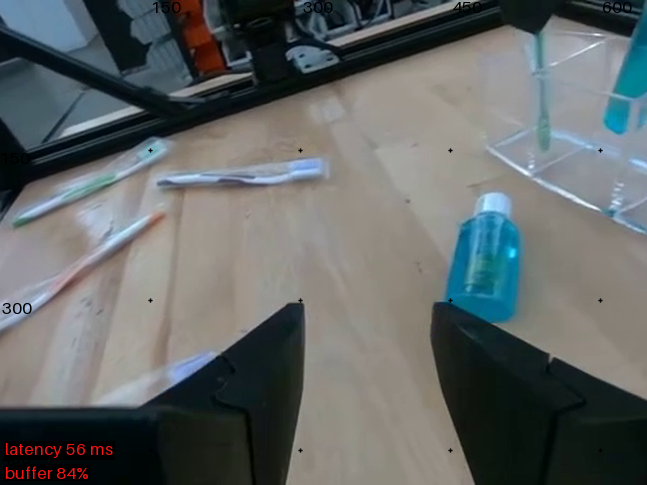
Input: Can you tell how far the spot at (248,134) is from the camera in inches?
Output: Approximately 20.1 inches.
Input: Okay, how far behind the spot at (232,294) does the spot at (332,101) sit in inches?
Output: Approximately 8.6 inches.
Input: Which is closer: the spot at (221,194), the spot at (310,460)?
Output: The spot at (310,460).
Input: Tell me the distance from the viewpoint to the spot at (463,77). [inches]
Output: Approximately 18.9 inches.
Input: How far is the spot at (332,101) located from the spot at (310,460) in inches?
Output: Approximately 16.5 inches.
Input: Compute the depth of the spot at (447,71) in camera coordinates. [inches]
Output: Approximately 19.9 inches.
